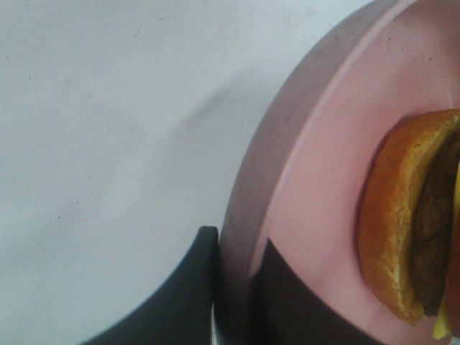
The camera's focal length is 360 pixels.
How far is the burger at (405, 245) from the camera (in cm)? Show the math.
True size ~ 8.3 cm
Endpoints: (400, 318), (416, 116)
Size in the image = sqrt((416 - 400)**2 + (318 - 116)**2) = 203 px
Depth = focal length * true size / size in the image = 360 * 8.3 / 203 = 14.7 cm
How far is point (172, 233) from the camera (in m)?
0.25
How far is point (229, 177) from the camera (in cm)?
28.2
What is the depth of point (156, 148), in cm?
23.9
